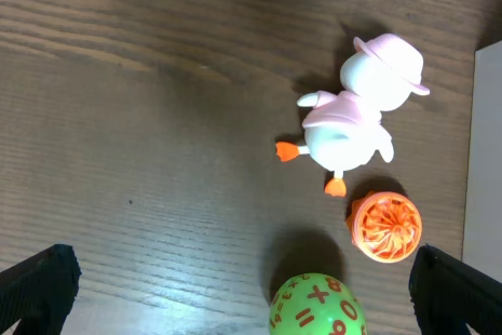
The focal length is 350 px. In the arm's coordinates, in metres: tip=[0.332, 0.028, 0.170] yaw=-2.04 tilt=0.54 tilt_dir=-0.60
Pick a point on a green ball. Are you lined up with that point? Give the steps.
Green ball: at (317, 308)
Where the gripper would land: (218, 202)
Gap right in the picture ≈ 0.061 m
Gap up in the picture ≈ -0.061 m
Picture right, in the arm's axes = (cos(yaw), sin(yaw)) = (cos(-2.04), sin(-2.04)) = (-0.452, -0.892)
Picture up, in the arm's axes = (-sin(yaw), cos(yaw)) = (0.892, -0.452)
Move = gap right · picture right + gap up · picture up = 0.061 · (-0.452, -0.892) + (-0.061) · (0.892, -0.452) = (-0.082, -0.027) m
Goal = tip + move = (0.332, 0.028) + (-0.082, -0.027) = (0.250, 0.001) m
Distance to move = √((-0.082)² + (-0.027)²) = 0.086 m
Lined up (within 0.02 m)? 0.086 ≥ 0.02, so no
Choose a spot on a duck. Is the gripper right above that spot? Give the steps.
Duck: at (355, 118)
Where the gripper would land: (218, 202)
Gap right in the picture ≈ 0.090 m
Gap up in the picture ≈ 0.060 m
Picture right, in the arm's axes = (cos(yaw), sin(yaw)) = (cos(-2.04), sin(-2.04)) = (-0.452, -0.892)
Picture up, in the arm's axes = (-sin(yaw), cos(yaw)) = (0.892, -0.452)
Move = gap right · picture right + gap up · picture up = 0.090 · (-0.452, -0.892) + 0.060 · (0.892, -0.452) = (0.013, -0.107) m
Goal = tip + move = (0.332, 0.028) + (0.013, -0.107) = (0.345, -0.079) m
Distance to move = √(0.013² + (-0.107)²) = 0.108 m
Lined up (within 0.02 m)? 0.108 ≥ 0.02, so no
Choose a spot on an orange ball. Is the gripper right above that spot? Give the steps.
Orange ball: at (385, 226)
Where the gripper would land: (218, 202)
Gap right in the picture ≈ 0.121 m
Gap up in the picture ≈ -0.016 m
Picture right, in the arm's axes = (cos(yaw), sin(yaw)) = (cos(-2.04), sin(-2.04)) = (-0.452, -0.892)
Picture up, in the arm's axes = (-sin(yaw), cos(yaw)) = (0.892, -0.452)
Move = gap right · picture right + gap up · picture up = 0.121 · (-0.452, -0.892) + (-0.016) · (0.892, -0.452) = (-0.069, -0.101) m
Goal = tip + move = (0.332, 0.028) + (-0.069, -0.101) = (0.263, -0.073) m
Distance to move = √((-0.069)² + (-0.101)²) = 0.122 m
Lined up (within 0.02 m)? 0.122 ≥ 0.02, so no
